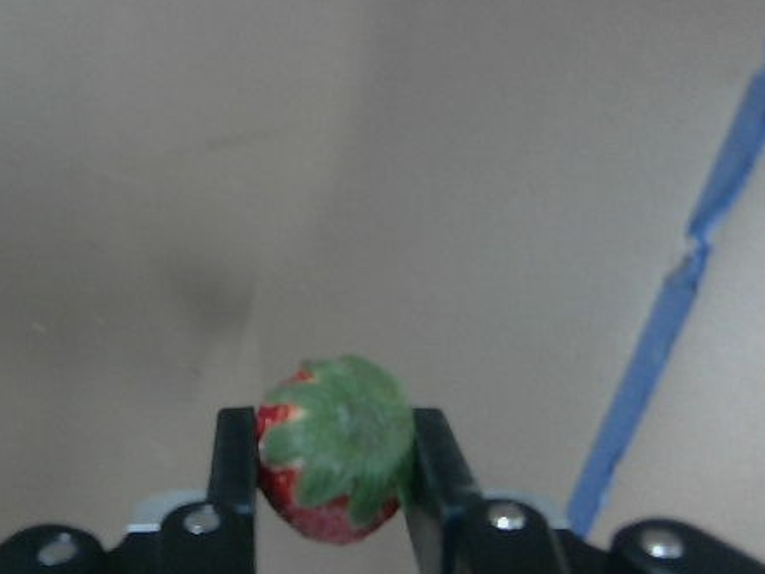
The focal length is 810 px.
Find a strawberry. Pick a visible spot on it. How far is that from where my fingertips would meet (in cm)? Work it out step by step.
Where the fingertips would meet: at (332, 460), depth: about 15.9 cm
Strawberry: at (335, 426), depth: about 13.5 cm
Ahead = object depth - fingertip depth = 13.5 - 15.9 = -2.4 cm
Right of the fingertips: about -0.1 cm
Down from the fingertips: about -1.1 cm
Straight-line distance = sqrt(ahead^2 + right^2 + down^2) = sqrt((-2.4)^2 + (-0.1)^2 + (-1.1)^2) = 2.6 cm
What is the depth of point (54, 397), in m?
0.171
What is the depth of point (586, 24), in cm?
15.7
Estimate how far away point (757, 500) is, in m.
0.217
